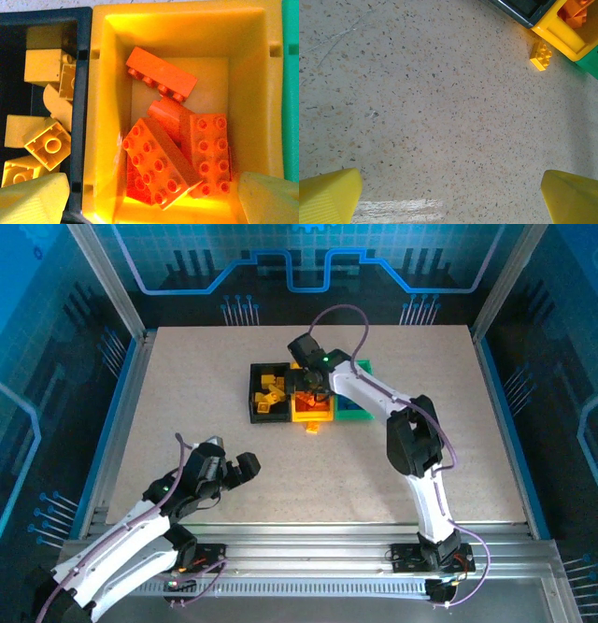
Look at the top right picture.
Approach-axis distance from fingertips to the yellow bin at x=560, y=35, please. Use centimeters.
Approximately 20.0 cm
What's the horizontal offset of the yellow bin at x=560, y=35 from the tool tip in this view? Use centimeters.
Right by 14.8 cm
